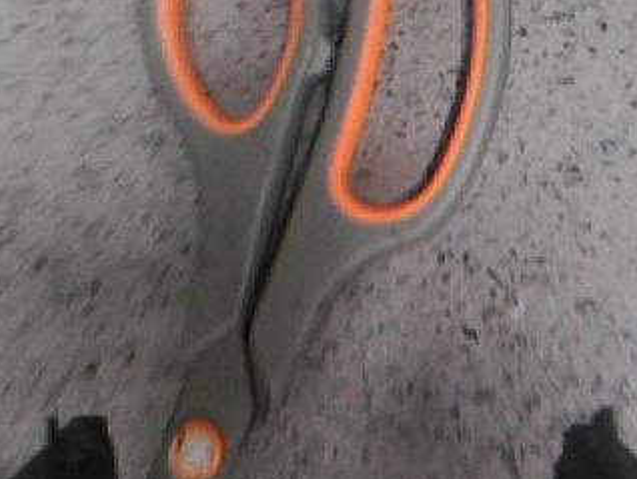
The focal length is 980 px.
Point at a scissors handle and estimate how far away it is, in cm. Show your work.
Location: (333, 231)
Edges: (317, 137), (469, 180)
Apparent size = √((469 - 317)² + (180 - 137)²) = 158 px
Physical size ≈ 3.1 cm
Distance from the camera = focal length · physical size / apparent size = 980 · 3.1 / 158 = 19.2 cm
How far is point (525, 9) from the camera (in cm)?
20.4
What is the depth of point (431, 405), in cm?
19.9
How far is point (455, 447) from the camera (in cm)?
19.7
